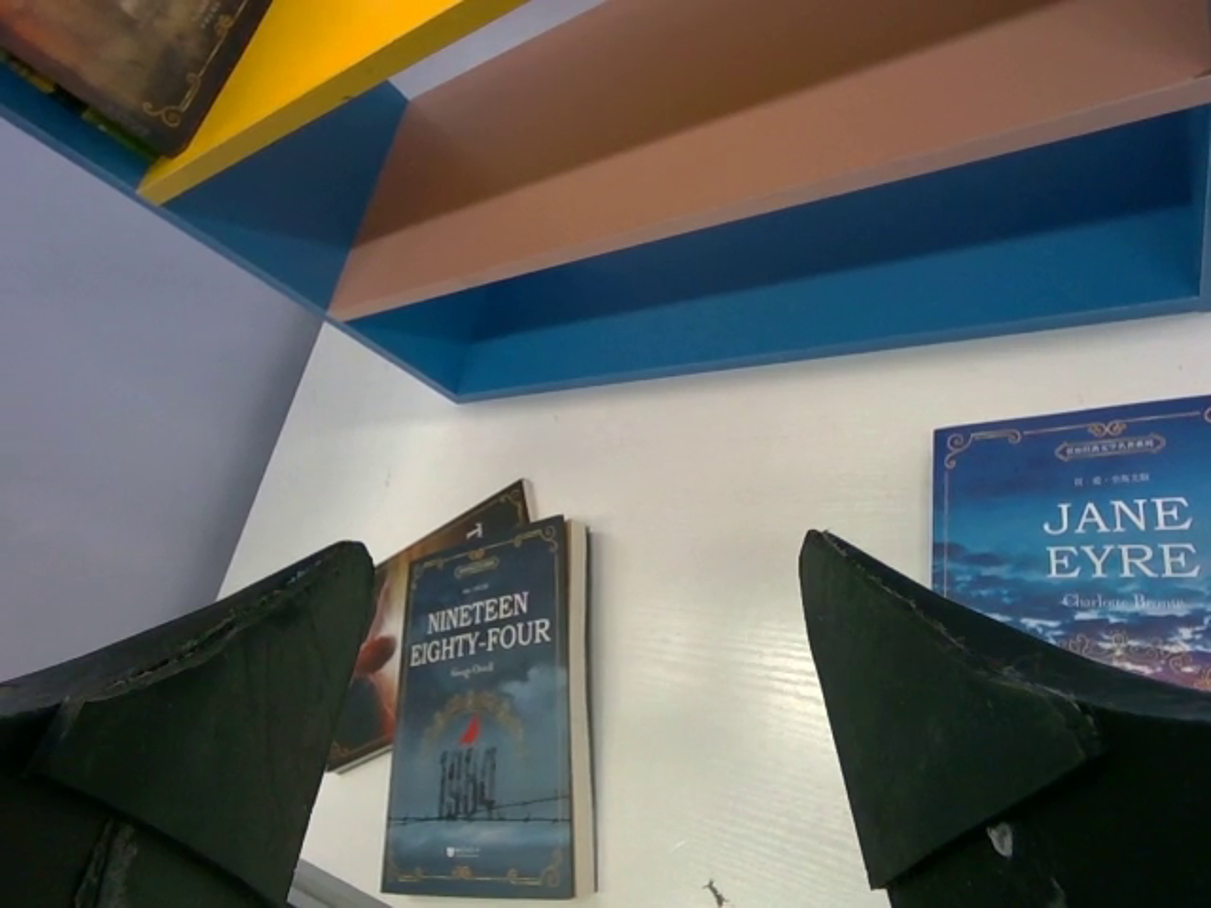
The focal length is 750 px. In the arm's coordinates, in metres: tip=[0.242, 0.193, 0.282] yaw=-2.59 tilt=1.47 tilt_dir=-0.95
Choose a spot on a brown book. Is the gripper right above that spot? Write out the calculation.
Brown book: pixel (148, 65)
Going straight down, the gripper lands at: (934, 758)
Error right in the picture ≈ -0.228 m
Error up in the picture ≈ 0.313 m
Picture right, in the arm's axes = (cos(yaw), sin(yaw)) = (cos(-2.59), sin(-2.59)) = (-0.852, -0.524)
Picture up, in the arm's axes = (-sin(yaw), cos(yaw)) = (0.524, -0.852)
Move = error right × picture right + error up × picture up = -0.228 × (-0.852, -0.524) + 0.313 × (0.524, -0.852) = (0.358, -0.147) m
New position = tip + move = (0.242, 0.193) + (0.358, -0.147) = (0.600, 0.046) m
Distance to move = √(0.358² + (-0.147)²) = 0.387 m
Lined up (within 0.02 m)? 0.387 ≥ 0.02, so no
